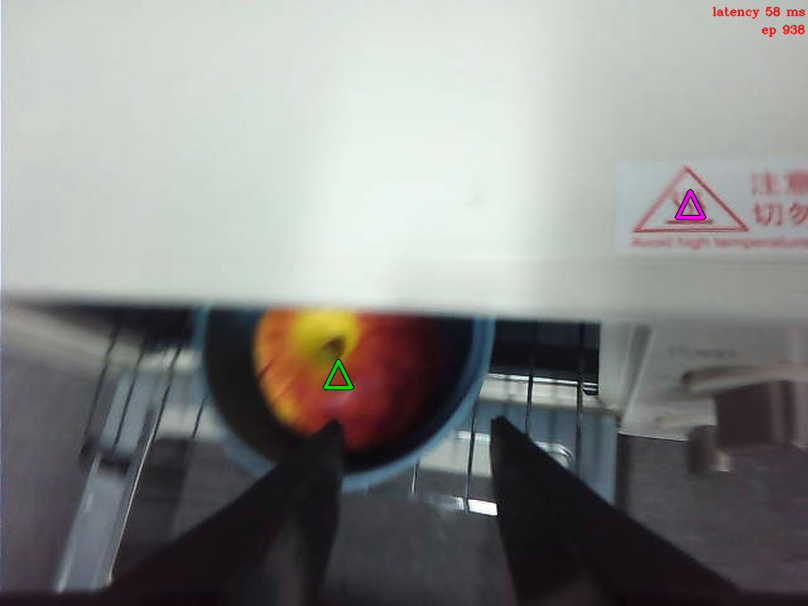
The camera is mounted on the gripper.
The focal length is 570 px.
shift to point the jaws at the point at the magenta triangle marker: right by 0.054 meters, then up by 0.049 meters
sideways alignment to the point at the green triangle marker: left by 0.029 meters
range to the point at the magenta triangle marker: 0.113 meters
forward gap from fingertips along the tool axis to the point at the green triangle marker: 0.085 meters
